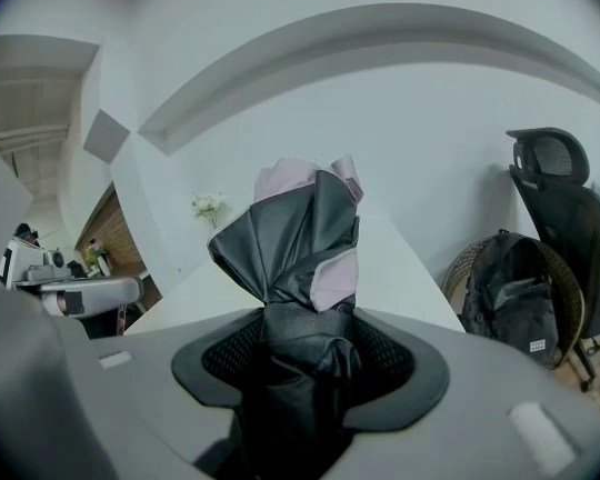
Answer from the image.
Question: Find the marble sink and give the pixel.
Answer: I'd need a view that shows the marble sink, and this one doesn't.

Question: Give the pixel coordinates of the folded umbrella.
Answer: x=303, y=248

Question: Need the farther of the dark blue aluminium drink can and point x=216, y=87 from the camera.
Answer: I can't find the dark blue aluminium drink can in this picture.

